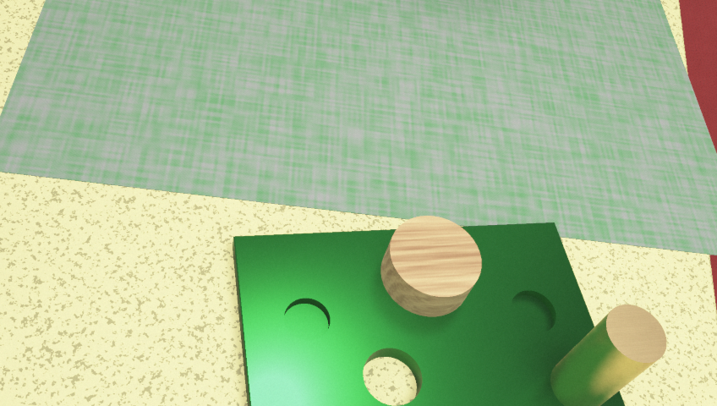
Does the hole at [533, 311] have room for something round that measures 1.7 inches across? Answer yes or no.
No
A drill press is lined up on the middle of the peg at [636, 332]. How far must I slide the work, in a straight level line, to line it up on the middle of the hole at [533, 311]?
1.4 inches
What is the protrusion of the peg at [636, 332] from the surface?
1.9 inches
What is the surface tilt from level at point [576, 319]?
0 degrees
